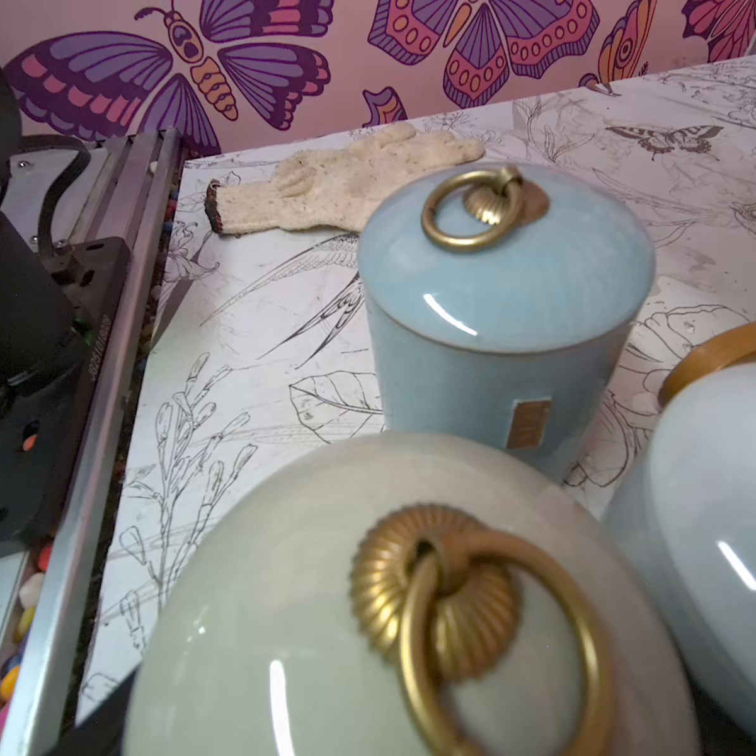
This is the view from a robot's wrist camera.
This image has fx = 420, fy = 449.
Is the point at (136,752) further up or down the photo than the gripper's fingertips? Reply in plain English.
The point at (136,752) is further down in the photo.
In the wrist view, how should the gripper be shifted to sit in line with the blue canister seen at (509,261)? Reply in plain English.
In the plane perpendicular to the gripper's axis, the tool must move to align with the blue canister seen at (509,261) by 24 millimetres to the right and 65 millimetres up.
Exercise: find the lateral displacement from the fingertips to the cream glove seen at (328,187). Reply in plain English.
I need to move sideways to line up with the cream glove seen at (328,187), and the move is 58 millimetres to the left.
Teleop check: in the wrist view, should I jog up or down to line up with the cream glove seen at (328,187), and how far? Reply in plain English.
In the wrist view, the vertical jog that puts the tool tip in line with the cream glove seen at (328,187) is 62 millimetres up.
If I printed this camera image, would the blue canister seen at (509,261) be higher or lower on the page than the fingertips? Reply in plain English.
In the camera image, the blue canister seen at (509,261) appears higher than the fingertips.
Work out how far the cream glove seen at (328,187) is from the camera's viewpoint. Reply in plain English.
In this image, the depth of the cream glove seen at (328,187) is roughly 309 millimetres.
